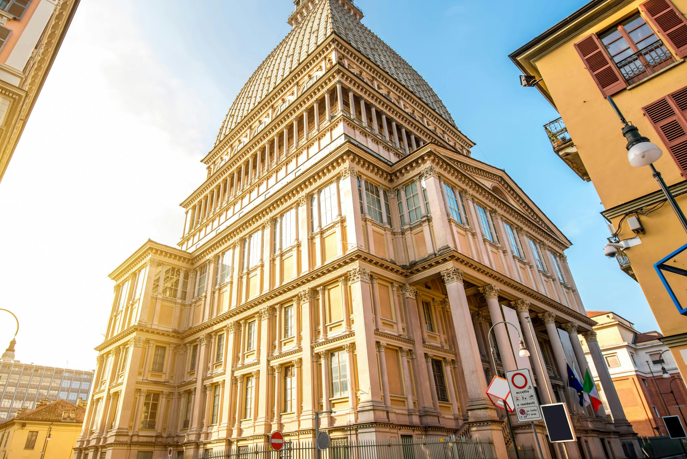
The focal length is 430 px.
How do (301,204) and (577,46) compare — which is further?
(301,204)

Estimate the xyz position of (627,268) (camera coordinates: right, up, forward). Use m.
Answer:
(11.51, -1.51, 18.89)

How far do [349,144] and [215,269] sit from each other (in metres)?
17.3

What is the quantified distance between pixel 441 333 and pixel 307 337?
8389 millimetres

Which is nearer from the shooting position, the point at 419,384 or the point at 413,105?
the point at 419,384

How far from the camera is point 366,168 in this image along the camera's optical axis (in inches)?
1091

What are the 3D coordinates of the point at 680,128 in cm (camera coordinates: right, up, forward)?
(914, 283, 1252)

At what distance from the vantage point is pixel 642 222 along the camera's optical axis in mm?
12472

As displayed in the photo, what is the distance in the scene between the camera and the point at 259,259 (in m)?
31.0

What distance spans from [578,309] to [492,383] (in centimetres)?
3036

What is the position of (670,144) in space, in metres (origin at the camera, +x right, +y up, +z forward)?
(8.85, 2.39, 12.48)

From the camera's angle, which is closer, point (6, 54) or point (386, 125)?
point (6, 54)

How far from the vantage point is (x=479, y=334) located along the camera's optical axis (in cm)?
2985

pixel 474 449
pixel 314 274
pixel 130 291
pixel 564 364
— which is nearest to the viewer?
pixel 474 449

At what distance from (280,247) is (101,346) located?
74.8 ft

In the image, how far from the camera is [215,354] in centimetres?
3197

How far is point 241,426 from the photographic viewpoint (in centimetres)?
2712

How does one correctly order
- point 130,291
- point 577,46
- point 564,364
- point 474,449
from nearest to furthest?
point 577,46 < point 474,449 < point 564,364 < point 130,291

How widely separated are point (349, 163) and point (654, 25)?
15.8 metres

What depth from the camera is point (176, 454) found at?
3121 centimetres

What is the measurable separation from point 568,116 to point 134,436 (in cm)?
3411

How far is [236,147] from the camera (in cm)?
4273

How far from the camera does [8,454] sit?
44050 mm
